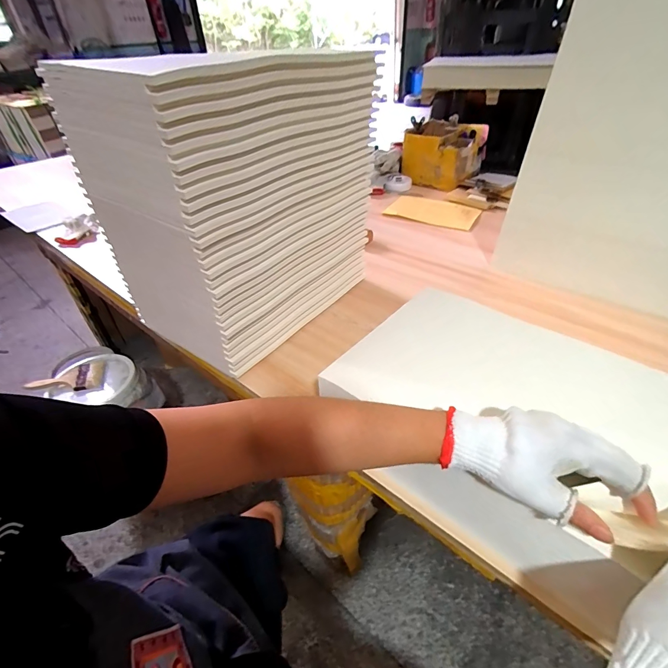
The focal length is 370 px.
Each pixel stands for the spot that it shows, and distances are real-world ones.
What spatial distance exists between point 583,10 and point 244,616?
3.313ft

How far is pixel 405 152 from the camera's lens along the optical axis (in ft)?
3.911

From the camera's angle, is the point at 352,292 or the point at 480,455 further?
the point at 352,292

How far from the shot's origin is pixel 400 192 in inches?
48.54

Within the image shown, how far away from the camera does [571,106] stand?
2.004 ft

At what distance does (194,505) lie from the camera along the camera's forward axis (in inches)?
50.23

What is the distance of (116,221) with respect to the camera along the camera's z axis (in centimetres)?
53.6

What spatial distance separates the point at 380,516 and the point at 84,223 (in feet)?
4.195

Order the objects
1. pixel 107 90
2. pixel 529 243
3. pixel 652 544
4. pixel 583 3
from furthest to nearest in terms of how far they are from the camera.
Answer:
pixel 529 243, pixel 583 3, pixel 107 90, pixel 652 544

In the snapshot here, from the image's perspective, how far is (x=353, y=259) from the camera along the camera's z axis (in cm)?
73.7

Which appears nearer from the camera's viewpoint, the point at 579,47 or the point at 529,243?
the point at 579,47

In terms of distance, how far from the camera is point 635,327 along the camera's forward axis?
64.8cm

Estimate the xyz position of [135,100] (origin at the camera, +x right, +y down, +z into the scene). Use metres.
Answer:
(-0.190, -0.224, 0.351)

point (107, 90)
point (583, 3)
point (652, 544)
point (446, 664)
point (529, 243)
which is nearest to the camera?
point (652, 544)

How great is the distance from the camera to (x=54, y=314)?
2.217m

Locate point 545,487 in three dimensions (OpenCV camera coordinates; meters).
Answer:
(0.166, 0.120, 0.287)

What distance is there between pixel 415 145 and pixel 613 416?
3.320ft

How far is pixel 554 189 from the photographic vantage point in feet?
2.313

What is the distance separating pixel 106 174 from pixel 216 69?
9.28 inches

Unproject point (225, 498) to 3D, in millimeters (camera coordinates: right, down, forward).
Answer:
(-385, 585, 1301)

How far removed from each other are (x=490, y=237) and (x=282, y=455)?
84.9 centimetres

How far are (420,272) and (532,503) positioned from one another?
640 millimetres

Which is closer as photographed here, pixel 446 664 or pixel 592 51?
pixel 592 51
